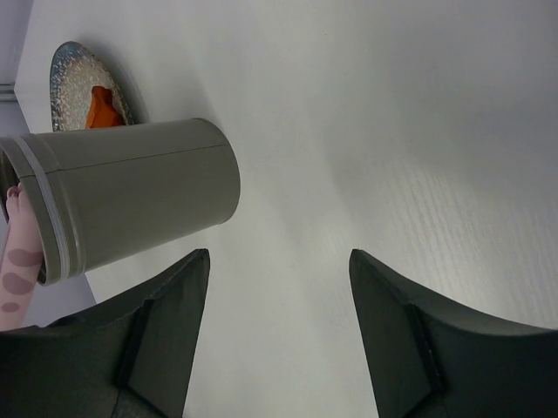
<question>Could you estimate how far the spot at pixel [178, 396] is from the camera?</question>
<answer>I'd say 10.6cm.</answer>
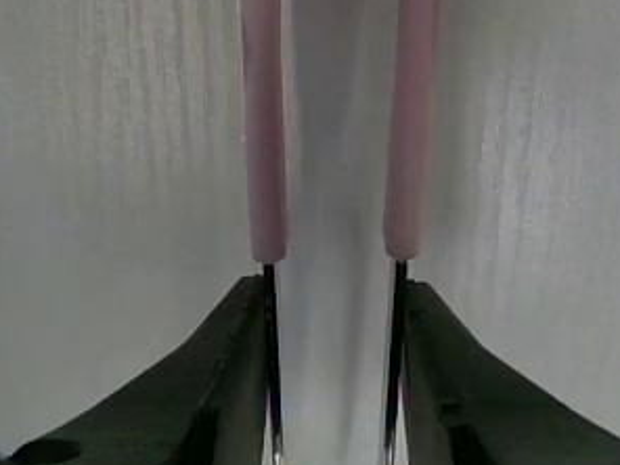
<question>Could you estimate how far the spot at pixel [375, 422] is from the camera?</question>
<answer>I'd say 18.7cm.</answer>
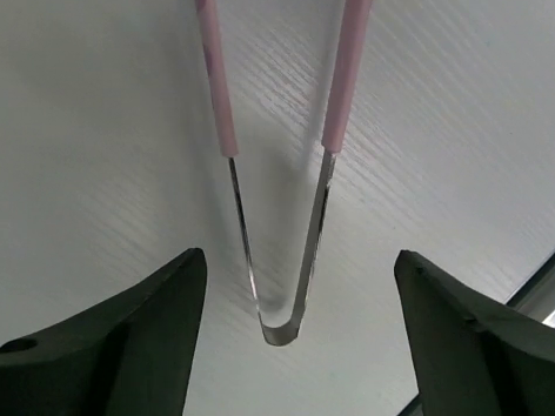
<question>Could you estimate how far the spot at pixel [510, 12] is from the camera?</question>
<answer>I'd say 18.9cm.</answer>
